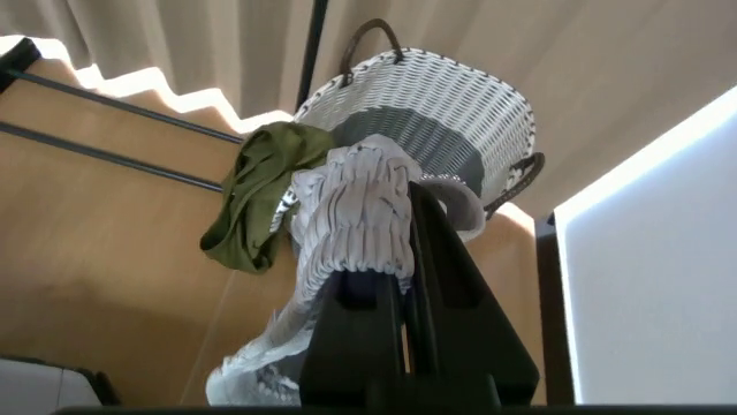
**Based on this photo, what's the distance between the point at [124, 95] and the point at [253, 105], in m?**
around 0.347 m

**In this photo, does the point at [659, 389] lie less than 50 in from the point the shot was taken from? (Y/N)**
Y

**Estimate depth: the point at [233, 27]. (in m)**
around 0.812 m

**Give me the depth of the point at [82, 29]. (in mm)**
around 857 mm

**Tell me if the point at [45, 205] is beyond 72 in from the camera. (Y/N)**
N

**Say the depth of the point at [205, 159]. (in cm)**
around 97.6 cm

